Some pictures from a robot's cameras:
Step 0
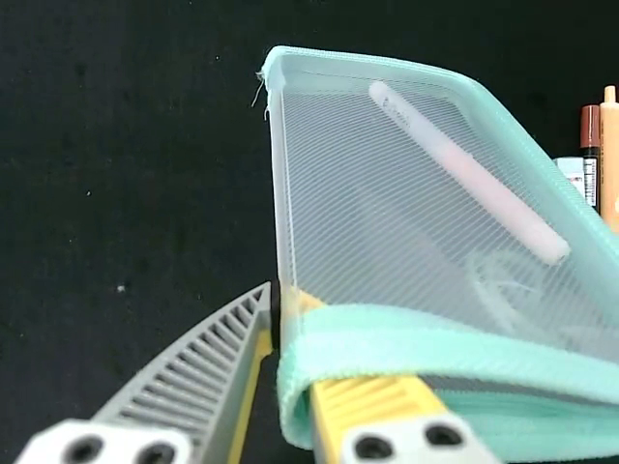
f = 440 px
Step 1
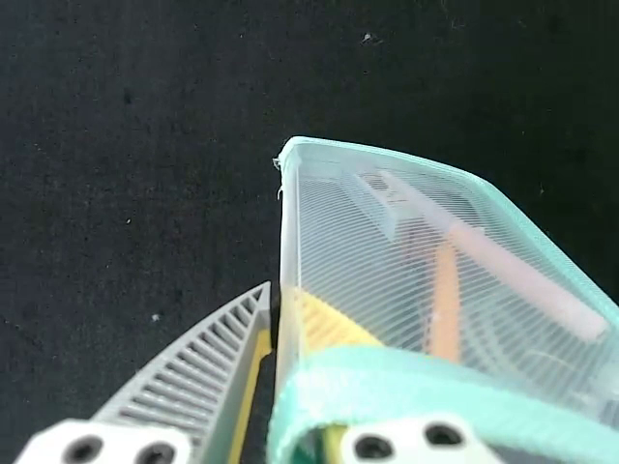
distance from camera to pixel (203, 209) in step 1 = 0.206 meters
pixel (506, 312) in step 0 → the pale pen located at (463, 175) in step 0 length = 0.069 meters
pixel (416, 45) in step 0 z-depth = 0.271 meters
